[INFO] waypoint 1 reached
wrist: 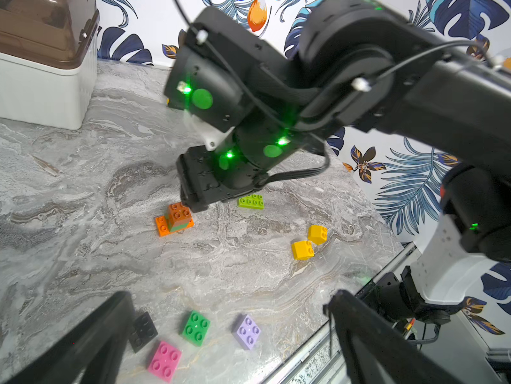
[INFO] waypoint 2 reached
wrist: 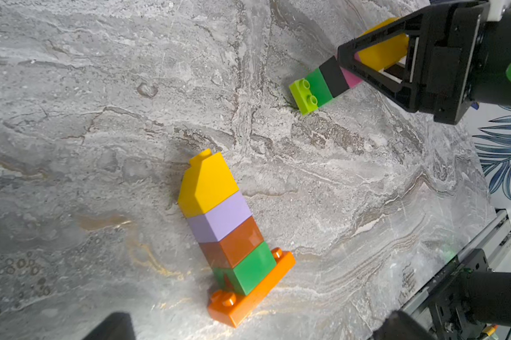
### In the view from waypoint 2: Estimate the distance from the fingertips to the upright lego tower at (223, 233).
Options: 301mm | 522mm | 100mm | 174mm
100mm

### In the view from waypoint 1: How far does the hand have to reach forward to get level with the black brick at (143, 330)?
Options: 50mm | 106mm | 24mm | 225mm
106mm

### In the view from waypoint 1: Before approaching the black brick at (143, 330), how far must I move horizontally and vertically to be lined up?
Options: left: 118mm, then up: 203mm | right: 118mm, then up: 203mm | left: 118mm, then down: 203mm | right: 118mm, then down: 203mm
left: 118mm, then down: 203mm

